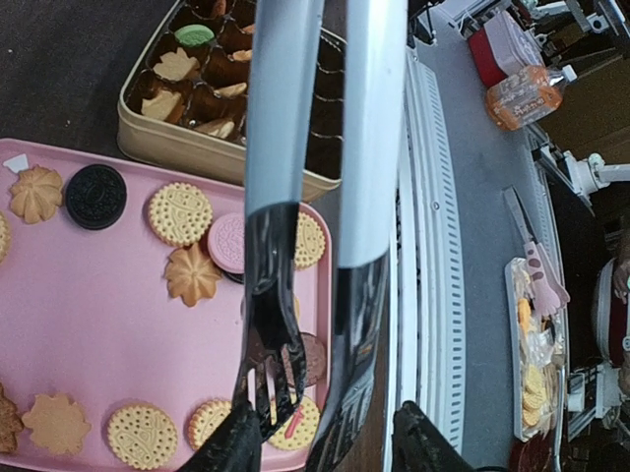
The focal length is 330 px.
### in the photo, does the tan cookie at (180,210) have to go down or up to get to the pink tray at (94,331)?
down

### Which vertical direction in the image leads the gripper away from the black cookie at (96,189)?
down

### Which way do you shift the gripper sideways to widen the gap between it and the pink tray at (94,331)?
right

